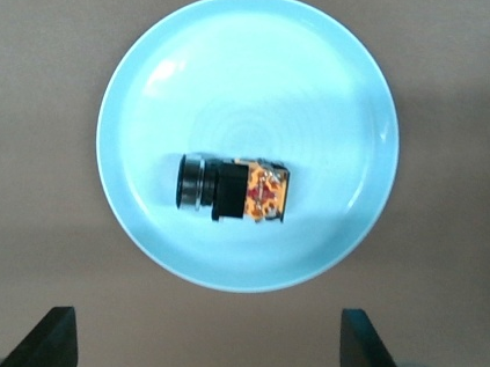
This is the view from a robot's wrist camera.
<question>Is the gripper lined up with the light blue plate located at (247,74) to within 5 centimeters? Yes or no?</question>
<answer>no</answer>
